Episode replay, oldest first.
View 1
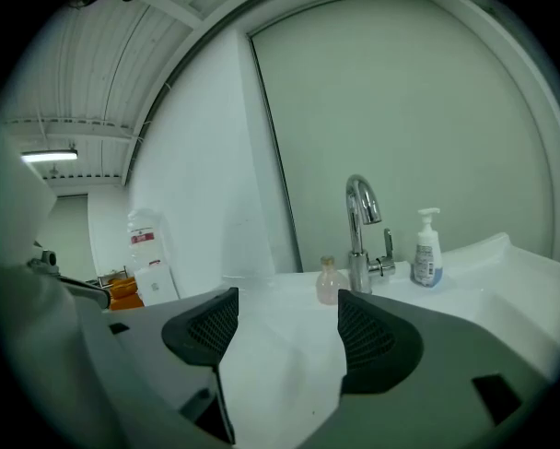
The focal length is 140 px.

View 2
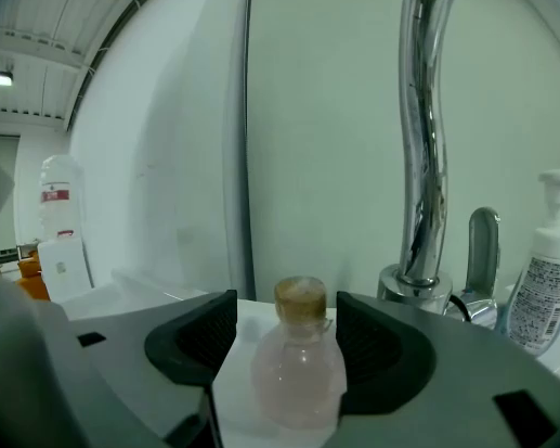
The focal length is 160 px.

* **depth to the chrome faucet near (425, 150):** 6 cm
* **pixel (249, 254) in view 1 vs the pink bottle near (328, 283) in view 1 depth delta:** 20 cm
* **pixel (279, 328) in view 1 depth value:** 28 cm
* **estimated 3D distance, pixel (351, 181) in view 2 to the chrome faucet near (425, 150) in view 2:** 23 cm
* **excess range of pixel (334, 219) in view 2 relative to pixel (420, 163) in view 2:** 23 cm
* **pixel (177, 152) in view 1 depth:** 75 cm
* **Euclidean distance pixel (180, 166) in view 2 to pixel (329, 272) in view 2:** 32 cm
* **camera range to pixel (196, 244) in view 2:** 25 cm
